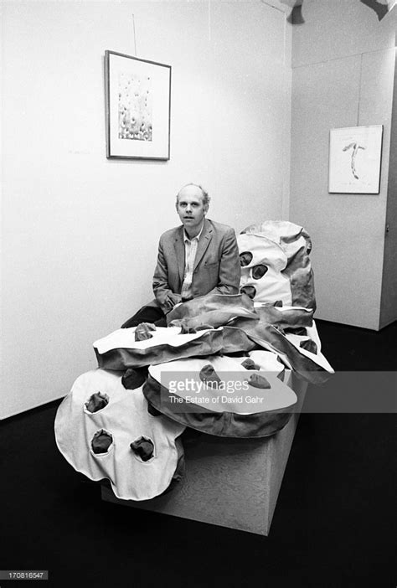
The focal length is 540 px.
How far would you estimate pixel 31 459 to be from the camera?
98.1 inches

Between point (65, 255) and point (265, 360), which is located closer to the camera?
point (265, 360)

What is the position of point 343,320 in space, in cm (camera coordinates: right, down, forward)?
(123, 22, 460)

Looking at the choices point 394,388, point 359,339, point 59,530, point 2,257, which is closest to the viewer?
point 59,530

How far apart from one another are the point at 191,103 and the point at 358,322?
7.30 ft

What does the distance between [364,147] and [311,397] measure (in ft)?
7.01

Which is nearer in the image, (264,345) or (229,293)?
(264,345)

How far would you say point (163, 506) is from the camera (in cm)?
207

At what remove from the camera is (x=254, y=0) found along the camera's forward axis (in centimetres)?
408

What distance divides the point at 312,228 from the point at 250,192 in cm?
69

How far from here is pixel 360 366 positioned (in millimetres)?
3652

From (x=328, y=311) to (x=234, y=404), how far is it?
3.01 metres

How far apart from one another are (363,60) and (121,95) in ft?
6.79

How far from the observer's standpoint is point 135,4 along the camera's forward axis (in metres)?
3.20

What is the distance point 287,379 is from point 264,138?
277 centimetres

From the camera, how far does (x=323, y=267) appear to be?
15.3 feet

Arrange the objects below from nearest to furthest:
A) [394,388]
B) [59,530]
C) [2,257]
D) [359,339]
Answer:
1. [59,530]
2. [2,257]
3. [394,388]
4. [359,339]

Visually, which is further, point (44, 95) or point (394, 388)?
point (394, 388)

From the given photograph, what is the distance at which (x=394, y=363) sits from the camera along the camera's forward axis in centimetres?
369

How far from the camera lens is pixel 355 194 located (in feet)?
14.4

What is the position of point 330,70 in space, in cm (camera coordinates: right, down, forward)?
(106, -180, 436)

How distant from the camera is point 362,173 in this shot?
14.0ft

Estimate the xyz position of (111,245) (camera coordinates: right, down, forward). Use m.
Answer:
(-0.53, -0.30, 3.30)
